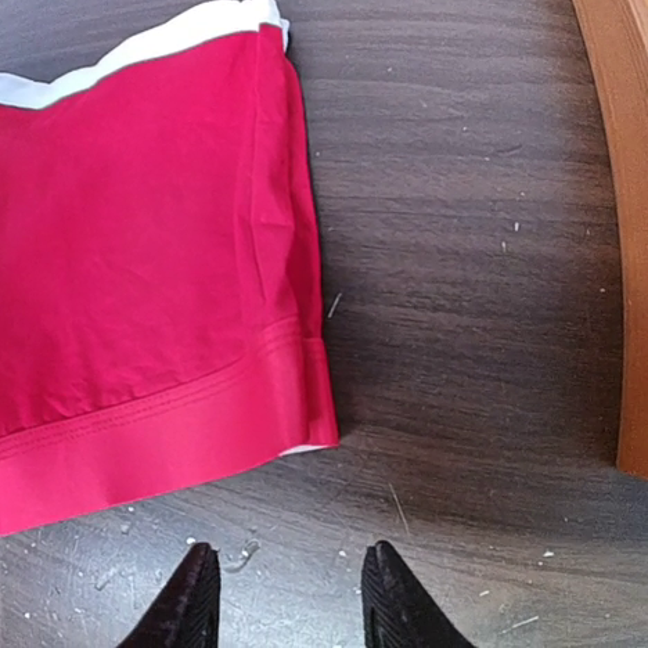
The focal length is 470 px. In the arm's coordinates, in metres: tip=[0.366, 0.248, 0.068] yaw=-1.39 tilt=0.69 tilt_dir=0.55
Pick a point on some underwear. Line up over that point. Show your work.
Underwear: at (128, 301)
Spot straight below the gripper: (339, 514)
Gap right in the picture ≈ -0.075 m
Gap up in the picture ≈ 0.077 m
Picture right, in the arm's axes = (cos(yaw), sin(yaw)) = (cos(-1.39), sin(-1.39)) = (0.180, -0.984)
Picture up, in the arm's axes = (-sin(yaw), cos(yaw)) = (0.984, 0.180)
Move = gap right × picture right + gap up × picture up = -0.075 × (0.180, -0.984) + 0.077 × (0.984, 0.180) = (0.062, 0.088) m
New position = tip + move = (0.366, 0.248) + (0.062, 0.088) = (0.428, 0.336) m
Distance to move = √(0.062² + 0.088²) = 0.108 m
Lined up before moving (within 0.02 m)? 0.108 ≥ 0.02, so no
